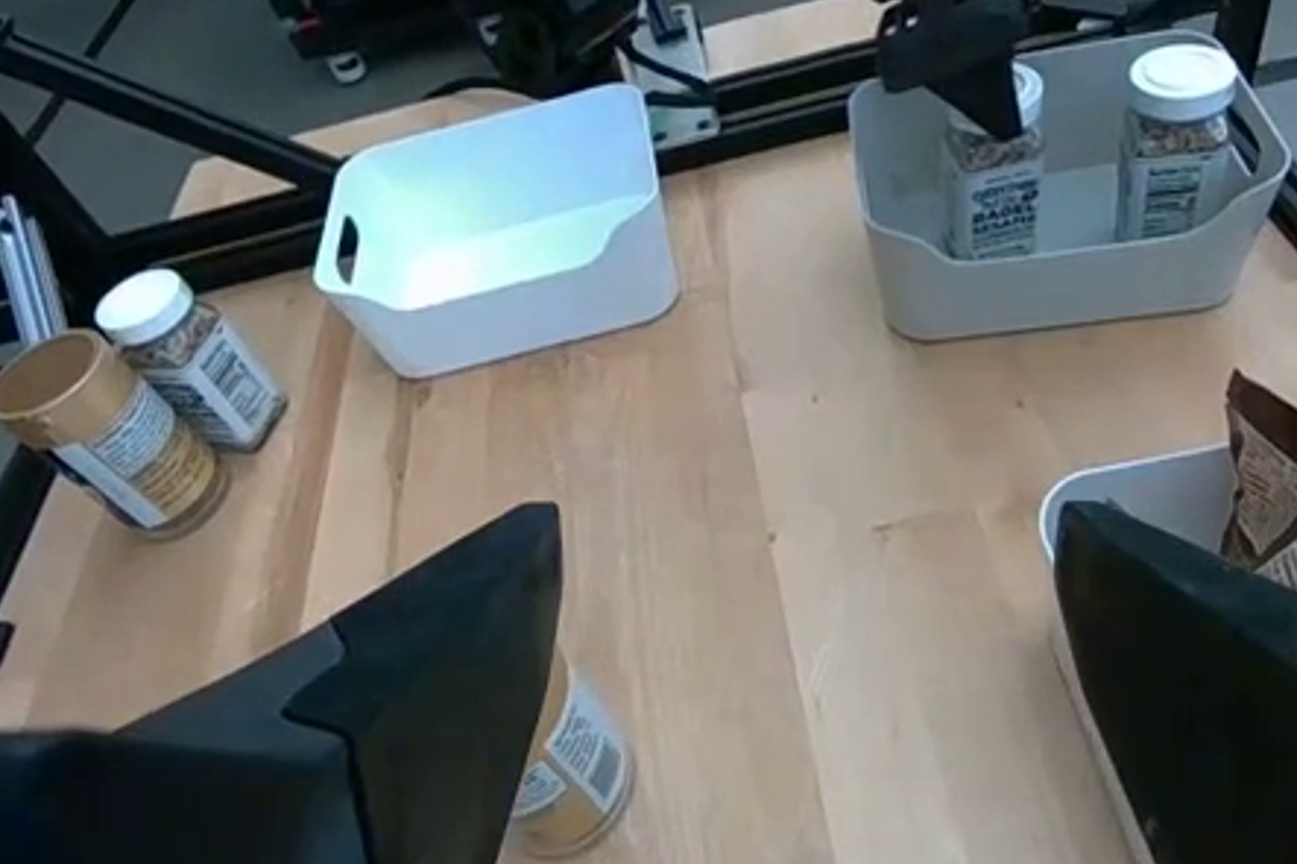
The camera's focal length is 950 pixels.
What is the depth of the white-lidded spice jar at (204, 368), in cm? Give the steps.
Real size ≈ 11.0 cm
Opposite edges: (120, 284), (267, 431)
Apparent size = √((267 − 120)² + (431 − 284)²) = 208 px
Distance = focal length × real size ÷ apparent size = 950 × 11.0 ÷ 208 = 50.2 cm
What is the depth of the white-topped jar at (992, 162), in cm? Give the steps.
Real size ≈ 4.9 cm
Opposite edges: (944, 162), (1043, 162)
Apparent size = 1043 − 944 = 99 px
Distance = focal length × real size ÷ apparent size = 950 × 4.9 ÷ 99 = 47.0 cm
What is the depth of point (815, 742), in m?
0.374
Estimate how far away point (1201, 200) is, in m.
0.449
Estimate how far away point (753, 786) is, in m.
0.367
